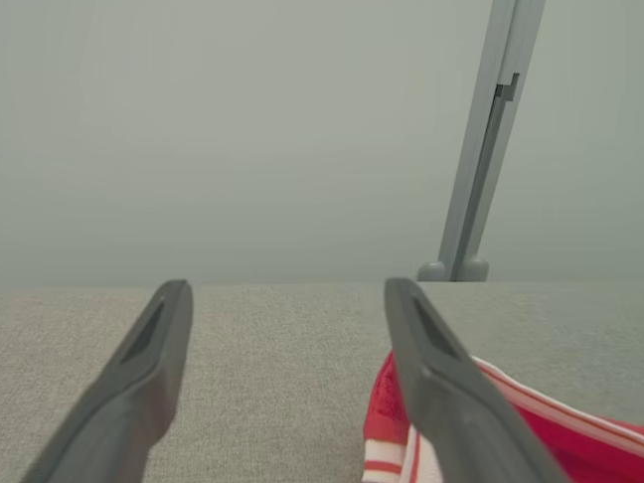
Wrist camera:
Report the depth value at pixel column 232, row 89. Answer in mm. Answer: approx. 560 millimetres
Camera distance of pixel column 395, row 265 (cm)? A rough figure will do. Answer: approx. 70 centimetres
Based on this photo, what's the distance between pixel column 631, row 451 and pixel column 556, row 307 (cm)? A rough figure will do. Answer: approx. 19 centimetres
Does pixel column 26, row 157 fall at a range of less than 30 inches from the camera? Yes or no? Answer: yes
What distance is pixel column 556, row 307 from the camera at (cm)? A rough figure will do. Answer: approx. 37 centimetres
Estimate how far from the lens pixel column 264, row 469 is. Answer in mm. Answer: approx. 211 millimetres
